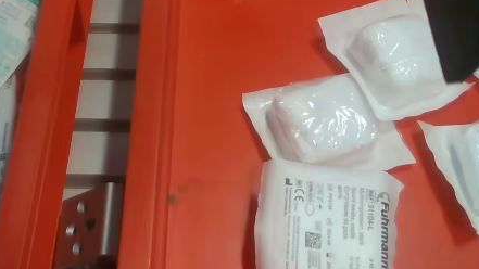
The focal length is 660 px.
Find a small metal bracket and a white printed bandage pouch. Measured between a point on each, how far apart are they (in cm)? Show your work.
Small metal bracket: pixel (91, 215), depth: about 36.1 cm
White printed bandage pouch: pixel (325, 231), depth: about 35.3 cm
Gap across the image: about 12.5 cm
Depth gap = 36.1 - 35.3 = 0.8 cm
Total distance = sqrt(gap across the image^2 + depth gap^2) = sqrt(12.5^2 + 0.8^2) = 12.5 cm
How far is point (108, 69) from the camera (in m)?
0.446
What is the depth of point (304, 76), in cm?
43.9
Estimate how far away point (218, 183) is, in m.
0.401
